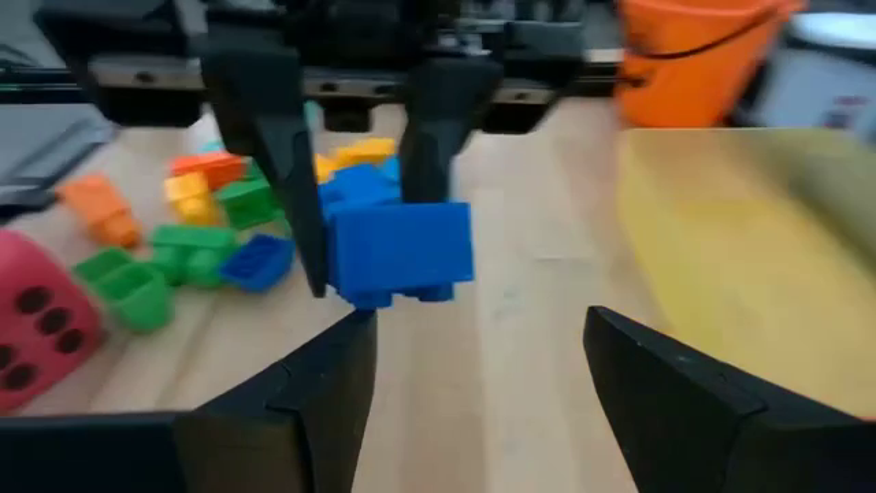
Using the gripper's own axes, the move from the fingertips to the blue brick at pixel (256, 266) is 0.142 m to the left, 0.067 m down and 0.194 m forward.
